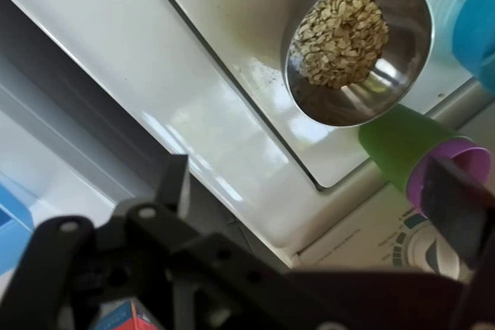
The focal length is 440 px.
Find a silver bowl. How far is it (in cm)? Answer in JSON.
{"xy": [346, 106], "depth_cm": 36.5}
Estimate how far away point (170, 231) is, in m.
0.107
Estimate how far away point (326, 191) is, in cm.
46.8
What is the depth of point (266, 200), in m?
0.445
